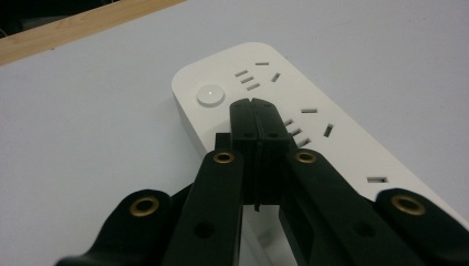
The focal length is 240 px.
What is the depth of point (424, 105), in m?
0.156
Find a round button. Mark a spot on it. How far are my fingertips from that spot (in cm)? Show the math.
Where the fingertips would meet: at (256, 137), depth ≈ 11.2 cm
Round button: at (210, 94), depth ≈ 12.7 cm
Forward = object depth − fingertip depth = 12.7 − 11.2 = 1.5 cm
Right of the fingertips ≈ -2.3 cm
Down from the fingertips ≈ -2.2 cm
Total distance = √(forward² + right² + down²) = √(1.5² + (-2.3)² + (-2.2)²) = 3.5 cm
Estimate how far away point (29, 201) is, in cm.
13.7
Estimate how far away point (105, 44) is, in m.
0.222
